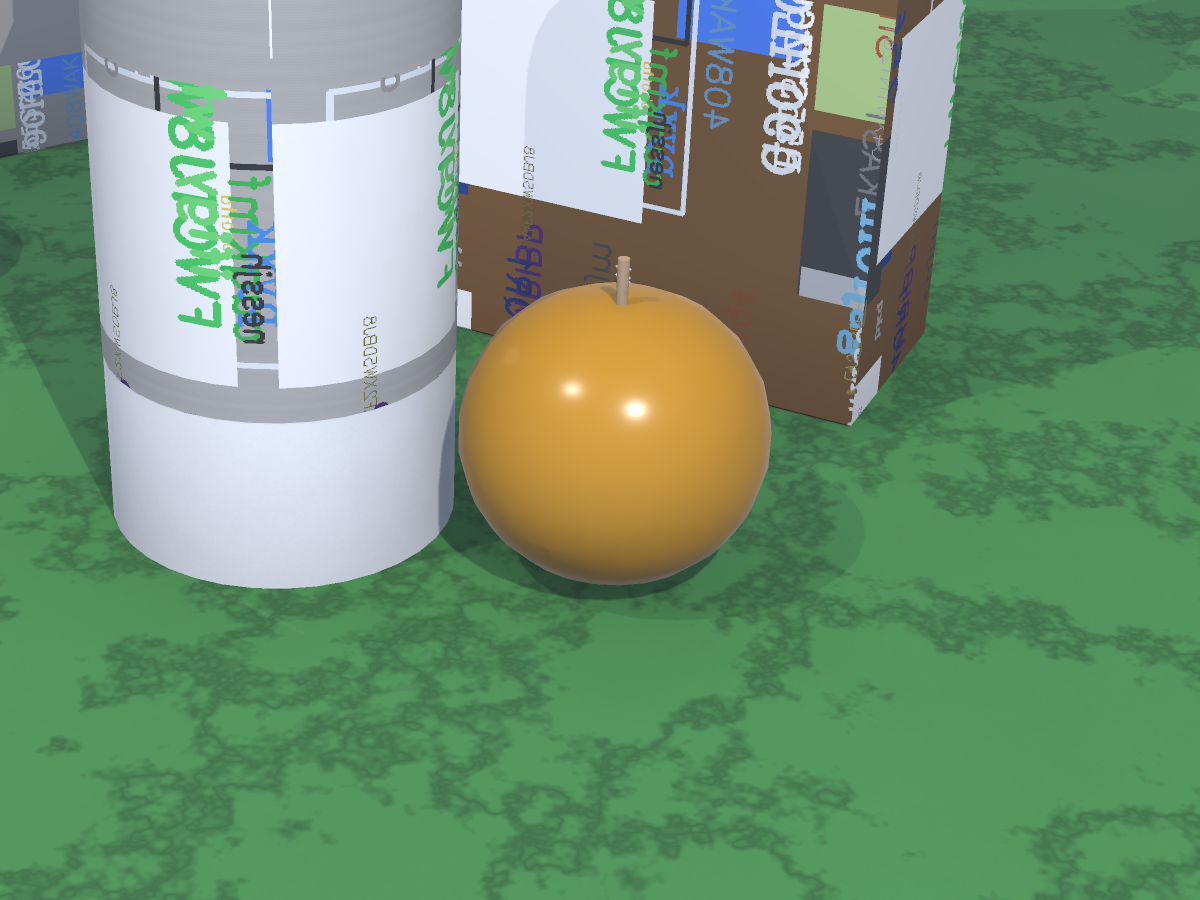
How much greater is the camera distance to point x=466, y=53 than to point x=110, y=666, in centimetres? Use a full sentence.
The depth offset of point x=466, y=53 relative to point x=110, y=666 is 9.9 cm.
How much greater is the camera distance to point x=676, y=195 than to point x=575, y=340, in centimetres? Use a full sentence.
The depth offset of point x=676, y=195 relative to point x=575, y=340 is 8.7 cm.
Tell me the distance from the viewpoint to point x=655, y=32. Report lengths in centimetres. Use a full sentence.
The distance from the camera to point x=655, y=32 comes out to 54.2 cm.
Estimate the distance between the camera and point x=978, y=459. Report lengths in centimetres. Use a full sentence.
The distance from the camera to point x=978, y=459 comes out to 55.6 cm.
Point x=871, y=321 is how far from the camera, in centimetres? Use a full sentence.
The z-distance from the camera to point x=871, y=321 is 56.0 cm.
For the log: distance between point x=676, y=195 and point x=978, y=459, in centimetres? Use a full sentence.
A string stretched from point x=676, y=195 to point x=978, y=459 would measure 9.5 cm.
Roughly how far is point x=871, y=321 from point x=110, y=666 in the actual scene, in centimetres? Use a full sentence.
The estimated distance from point x=110, y=666 to point x=871, y=321 is 20.1 cm.
